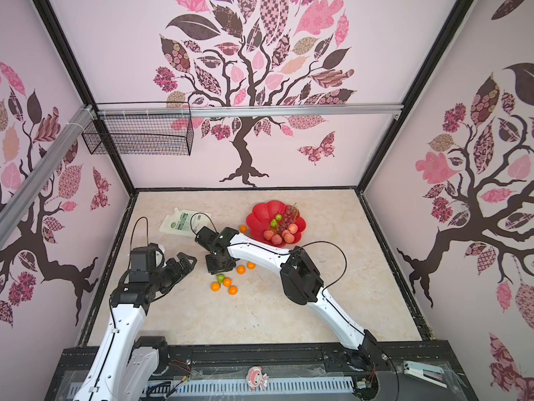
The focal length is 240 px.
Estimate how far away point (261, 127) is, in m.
1.029
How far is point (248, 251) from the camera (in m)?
0.659
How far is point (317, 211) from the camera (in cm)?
114.7
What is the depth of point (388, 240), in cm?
109.1
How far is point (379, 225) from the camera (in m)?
1.150
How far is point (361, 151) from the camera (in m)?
1.142
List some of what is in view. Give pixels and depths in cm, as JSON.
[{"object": "peach", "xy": [276, 239], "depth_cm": 100.2}, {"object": "purple grape bunch", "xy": [291, 213], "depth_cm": 105.8}, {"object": "peach", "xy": [293, 228], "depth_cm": 103.5}, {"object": "orange cluster bottom", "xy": [232, 289], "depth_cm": 88.4}, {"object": "black wire basket", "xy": [114, 128], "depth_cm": 95.5}, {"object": "orange cluster", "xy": [215, 286], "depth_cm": 89.1}]
